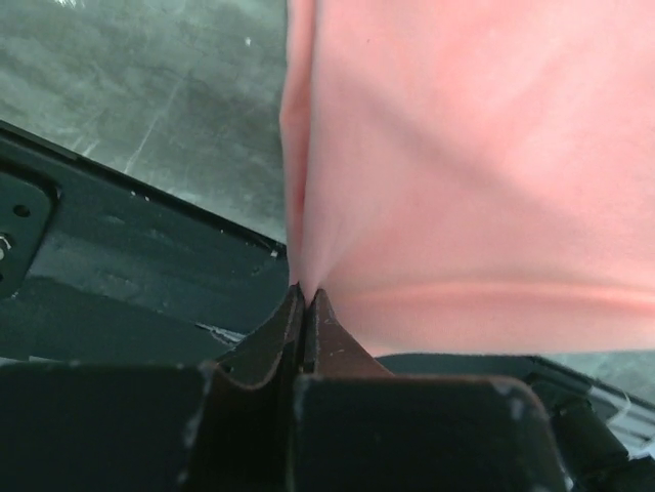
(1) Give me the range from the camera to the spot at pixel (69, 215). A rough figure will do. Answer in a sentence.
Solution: The spot at pixel (69, 215) appears at a camera distance of 19cm.
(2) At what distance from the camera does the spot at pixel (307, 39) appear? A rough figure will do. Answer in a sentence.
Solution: The spot at pixel (307, 39) has a depth from the camera of 17cm.
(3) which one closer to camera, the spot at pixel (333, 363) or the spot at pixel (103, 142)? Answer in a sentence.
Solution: Of the spot at pixel (333, 363) and the spot at pixel (103, 142), the camera is closer to the spot at pixel (333, 363).
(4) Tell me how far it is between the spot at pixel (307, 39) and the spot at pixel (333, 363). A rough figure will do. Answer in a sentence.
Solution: The distance separating the spot at pixel (307, 39) and the spot at pixel (333, 363) is roughly 15cm.
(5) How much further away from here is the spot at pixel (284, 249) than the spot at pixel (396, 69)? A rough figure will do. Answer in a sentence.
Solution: Seen from the camera, the spot at pixel (284, 249) lies further off than the spot at pixel (396, 69) by about 6cm.
